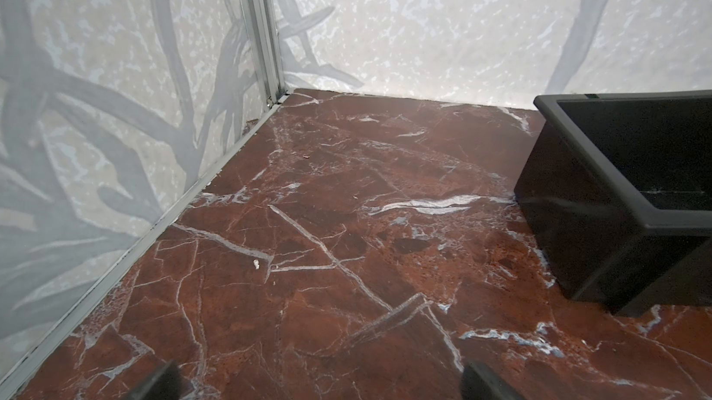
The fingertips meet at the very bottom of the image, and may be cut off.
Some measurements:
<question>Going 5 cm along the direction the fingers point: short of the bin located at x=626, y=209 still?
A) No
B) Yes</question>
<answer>B</answer>
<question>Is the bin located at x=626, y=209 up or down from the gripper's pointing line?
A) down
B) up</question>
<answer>B</answer>
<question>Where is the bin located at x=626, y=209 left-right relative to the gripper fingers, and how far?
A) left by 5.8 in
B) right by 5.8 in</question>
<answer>B</answer>
